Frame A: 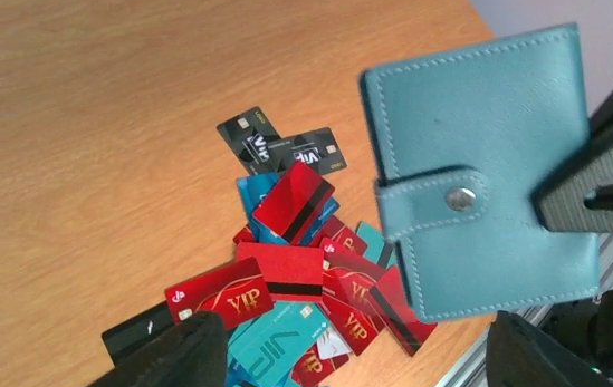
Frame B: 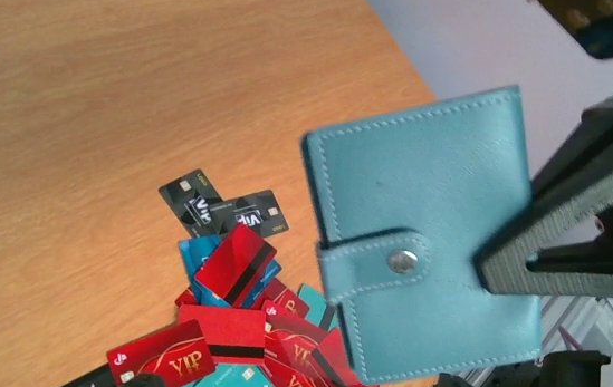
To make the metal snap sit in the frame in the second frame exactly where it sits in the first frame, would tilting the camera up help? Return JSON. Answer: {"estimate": "no"}
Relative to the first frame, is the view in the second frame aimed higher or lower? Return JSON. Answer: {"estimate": "higher"}
